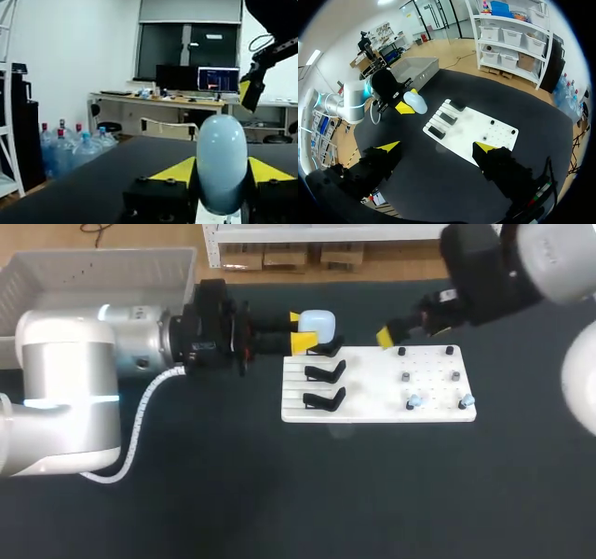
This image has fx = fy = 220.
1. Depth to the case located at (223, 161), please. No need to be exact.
around 0.1 meters
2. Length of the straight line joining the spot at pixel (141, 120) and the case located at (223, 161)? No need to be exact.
around 1.6 meters
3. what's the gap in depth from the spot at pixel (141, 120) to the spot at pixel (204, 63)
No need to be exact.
around 1.3 meters
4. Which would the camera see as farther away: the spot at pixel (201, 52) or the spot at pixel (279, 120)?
the spot at pixel (201, 52)
